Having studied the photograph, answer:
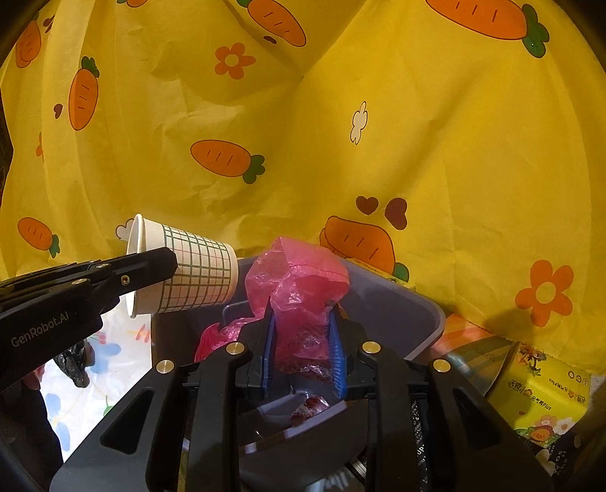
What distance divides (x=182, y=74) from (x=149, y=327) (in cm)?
49.3

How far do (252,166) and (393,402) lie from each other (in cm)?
50.6

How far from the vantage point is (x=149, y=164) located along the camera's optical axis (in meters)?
0.395

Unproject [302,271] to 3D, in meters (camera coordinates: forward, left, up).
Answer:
(0.106, -0.001, -0.011)

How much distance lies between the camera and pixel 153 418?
41 millimetres

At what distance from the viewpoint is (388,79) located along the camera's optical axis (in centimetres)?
24.9

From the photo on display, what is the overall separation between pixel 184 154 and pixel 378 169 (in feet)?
1.290

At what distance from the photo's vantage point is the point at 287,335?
0.105m

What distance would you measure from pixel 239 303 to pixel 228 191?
28.6 cm

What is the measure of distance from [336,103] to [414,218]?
0.245m

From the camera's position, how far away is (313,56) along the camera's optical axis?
348 mm

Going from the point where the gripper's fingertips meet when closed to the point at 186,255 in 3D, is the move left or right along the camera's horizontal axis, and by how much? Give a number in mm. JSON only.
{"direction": "left", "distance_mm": 77}

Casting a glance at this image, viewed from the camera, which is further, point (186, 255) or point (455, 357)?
point (455, 357)

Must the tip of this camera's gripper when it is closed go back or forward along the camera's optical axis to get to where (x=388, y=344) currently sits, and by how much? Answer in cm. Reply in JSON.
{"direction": "forward", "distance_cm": 11.0}

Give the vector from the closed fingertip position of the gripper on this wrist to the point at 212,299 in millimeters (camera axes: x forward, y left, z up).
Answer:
(33, 67, -2)

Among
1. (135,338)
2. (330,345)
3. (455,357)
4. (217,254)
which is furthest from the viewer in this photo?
(135,338)

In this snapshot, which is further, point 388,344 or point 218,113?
point 218,113

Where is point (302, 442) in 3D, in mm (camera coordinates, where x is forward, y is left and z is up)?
(93, -1, -104)

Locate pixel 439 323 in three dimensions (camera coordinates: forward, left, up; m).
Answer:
(0.164, -0.116, -0.063)

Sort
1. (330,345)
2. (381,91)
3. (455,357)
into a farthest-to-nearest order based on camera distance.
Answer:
(381,91), (455,357), (330,345)

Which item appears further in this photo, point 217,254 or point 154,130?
point 154,130

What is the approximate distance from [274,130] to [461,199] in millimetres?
394

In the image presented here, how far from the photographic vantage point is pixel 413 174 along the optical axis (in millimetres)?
284

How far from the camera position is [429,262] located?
307mm

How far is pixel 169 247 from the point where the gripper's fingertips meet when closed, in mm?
91

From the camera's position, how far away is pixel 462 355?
0.670 ft

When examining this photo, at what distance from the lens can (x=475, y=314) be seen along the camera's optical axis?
0.803 ft
